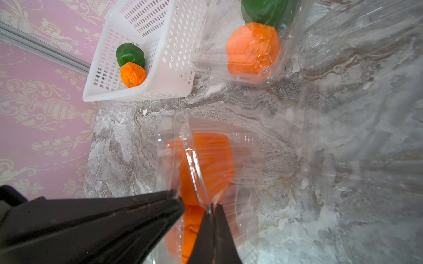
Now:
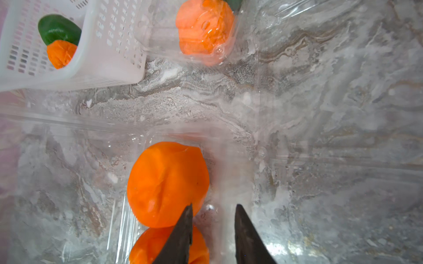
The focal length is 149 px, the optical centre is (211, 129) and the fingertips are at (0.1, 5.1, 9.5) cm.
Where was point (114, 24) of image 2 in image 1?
[174, 51]
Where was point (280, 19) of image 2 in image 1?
[327, 38]
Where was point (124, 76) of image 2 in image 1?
[176, 92]
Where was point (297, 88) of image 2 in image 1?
[347, 106]
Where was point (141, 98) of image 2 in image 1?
[188, 110]
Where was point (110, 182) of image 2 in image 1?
[157, 181]
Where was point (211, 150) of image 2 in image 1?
[250, 161]
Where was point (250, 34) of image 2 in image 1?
[295, 53]
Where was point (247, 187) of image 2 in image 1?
[287, 202]
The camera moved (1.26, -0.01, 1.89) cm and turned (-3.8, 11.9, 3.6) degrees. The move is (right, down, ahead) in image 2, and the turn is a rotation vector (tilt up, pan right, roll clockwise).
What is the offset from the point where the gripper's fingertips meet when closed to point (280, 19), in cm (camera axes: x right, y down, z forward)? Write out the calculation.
Match in image 1: (327, 38)
Lens distortion: small, but non-square pixels can throw off triangulation
Depth by eye ≈ 17.6 cm
Right of the camera ≈ 8.2 cm
Down from the camera ≈ -12.1 cm
Offset = (right, down, depth) - fingertips = (8.2, -12.1, 17.6) - (0.1, 5.1, 9.5) = (8.1, -17.2, 8.1) cm
If I closed now, would that point be between the fingertips? no
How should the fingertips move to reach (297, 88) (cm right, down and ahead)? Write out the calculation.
Match in image 1: (347, 106)
Lens distortion: small
With the camera's turn undone = (347, 106) rotated by (3.8, -11.9, -3.6) degrees = (298, 93)
Disparity in y = 93 - 88 = 5 px, too small to triangulate
Depth by eye ≈ 15.8 cm
Right of the camera ≈ 9.2 cm
Down from the camera ≈ -4.1 cm
Offset = (right, down, depth) - fingertips = (9.2, -4.1, 15.8) - (0.1, 5.1, 9.5) = (9.1, -9.2, 6.3) cm
If I closed now, would that point be between the fingertips? no
